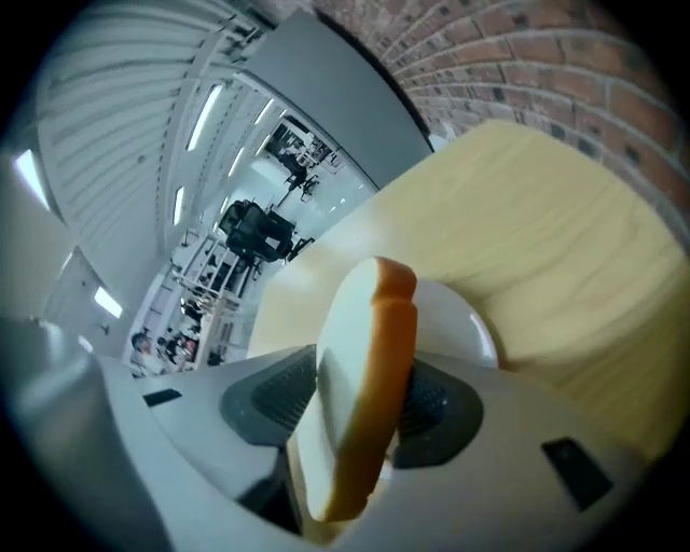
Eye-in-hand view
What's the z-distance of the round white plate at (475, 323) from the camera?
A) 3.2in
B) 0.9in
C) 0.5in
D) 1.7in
A
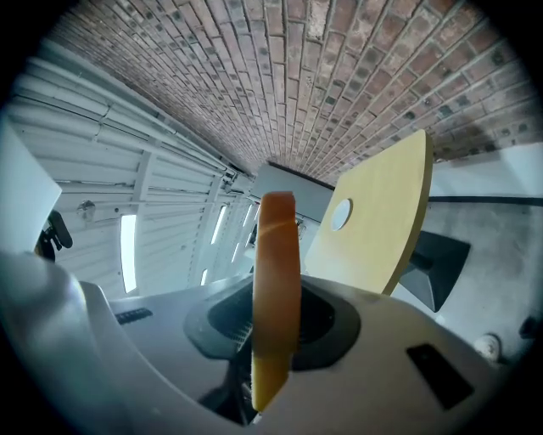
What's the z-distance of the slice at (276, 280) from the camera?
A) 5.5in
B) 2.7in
B
